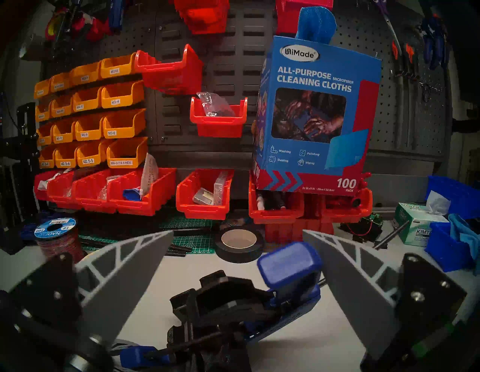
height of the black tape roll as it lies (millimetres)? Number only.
24
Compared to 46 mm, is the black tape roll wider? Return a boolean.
True
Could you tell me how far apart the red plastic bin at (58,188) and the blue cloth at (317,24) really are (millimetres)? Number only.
647
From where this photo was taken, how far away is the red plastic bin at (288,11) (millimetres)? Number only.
310
